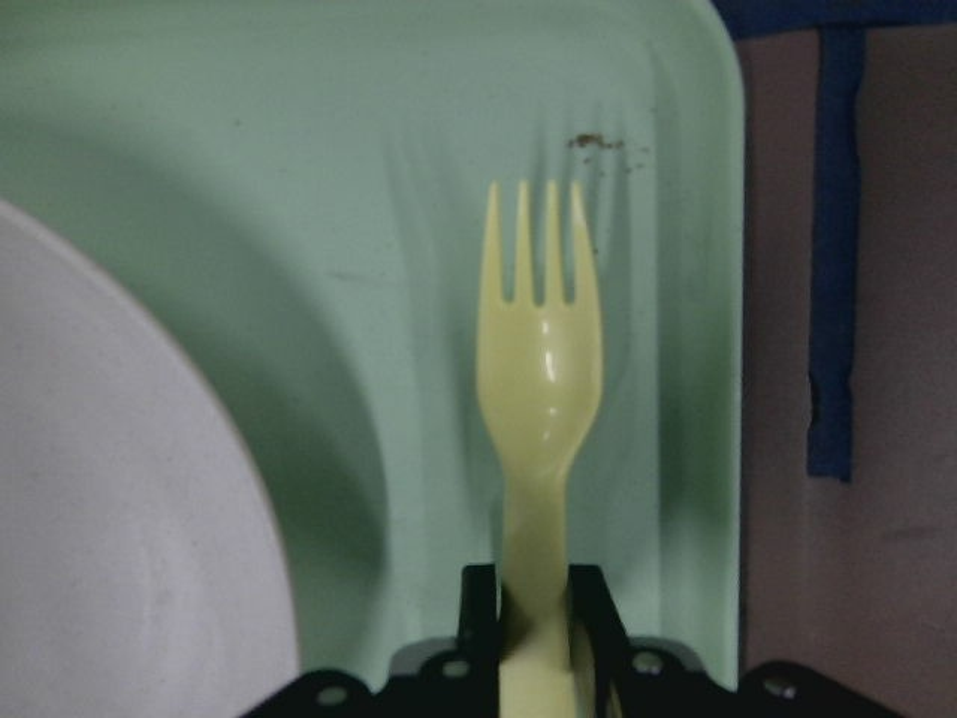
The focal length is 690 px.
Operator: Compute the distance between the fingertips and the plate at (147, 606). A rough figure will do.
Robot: Approximately 9 centimeters
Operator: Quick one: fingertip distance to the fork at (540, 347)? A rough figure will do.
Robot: Approximately 6 centimeters
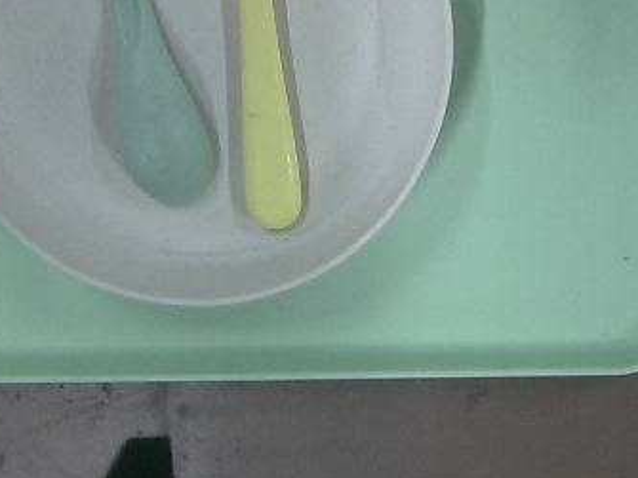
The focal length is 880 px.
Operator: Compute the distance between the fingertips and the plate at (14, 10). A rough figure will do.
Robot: Approximately 26 centimeters
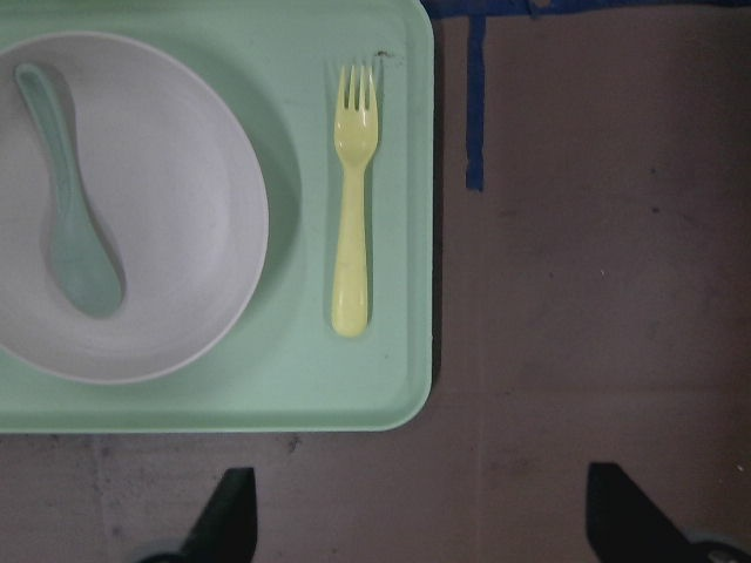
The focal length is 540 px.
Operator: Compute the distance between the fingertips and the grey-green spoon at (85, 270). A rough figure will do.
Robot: Approximately 26 centimeters
